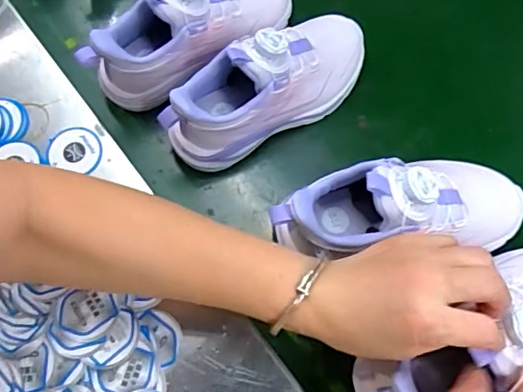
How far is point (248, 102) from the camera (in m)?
0.423
